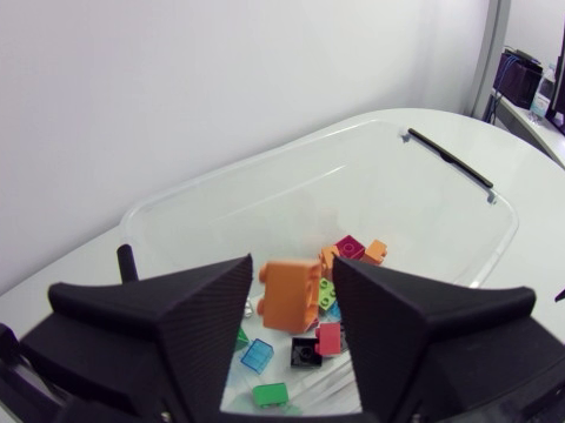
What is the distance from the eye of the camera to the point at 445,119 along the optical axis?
0.643m

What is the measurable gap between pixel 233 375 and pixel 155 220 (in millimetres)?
189

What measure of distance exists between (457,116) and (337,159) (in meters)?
0.674

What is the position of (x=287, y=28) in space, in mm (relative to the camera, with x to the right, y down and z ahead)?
(7, -329, 400)

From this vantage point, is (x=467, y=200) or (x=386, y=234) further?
(x=386, y=234)

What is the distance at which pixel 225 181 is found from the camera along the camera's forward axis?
0.695 ft

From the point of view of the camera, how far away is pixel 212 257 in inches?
9.61

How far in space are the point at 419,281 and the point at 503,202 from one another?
0.626 feet

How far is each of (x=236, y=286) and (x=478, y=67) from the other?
2.980 ft

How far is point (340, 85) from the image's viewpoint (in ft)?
1.858

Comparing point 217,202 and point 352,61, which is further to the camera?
point 352,61

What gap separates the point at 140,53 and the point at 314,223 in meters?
0.332

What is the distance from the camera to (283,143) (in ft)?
1.859

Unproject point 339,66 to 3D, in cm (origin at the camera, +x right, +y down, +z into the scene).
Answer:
(12.8, -32.6, 52.7)

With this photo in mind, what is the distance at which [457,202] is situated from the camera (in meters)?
0.216

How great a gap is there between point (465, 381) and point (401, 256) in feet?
1.003

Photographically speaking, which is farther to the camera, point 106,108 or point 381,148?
point 106,108

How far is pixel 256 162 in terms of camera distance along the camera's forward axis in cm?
21.9

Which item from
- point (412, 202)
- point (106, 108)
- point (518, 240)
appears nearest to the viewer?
point (412, 202)

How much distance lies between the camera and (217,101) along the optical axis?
41.3cm

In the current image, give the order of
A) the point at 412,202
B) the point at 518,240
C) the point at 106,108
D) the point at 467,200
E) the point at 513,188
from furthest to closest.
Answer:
the point at 513,188 → the point at 518,240 → the point at 106,108 → the point at 412,202 → the point at 467,200

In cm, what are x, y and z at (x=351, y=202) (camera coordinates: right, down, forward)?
(8.2, -1.0, 31.2)

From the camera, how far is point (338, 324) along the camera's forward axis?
24.2 centimetres
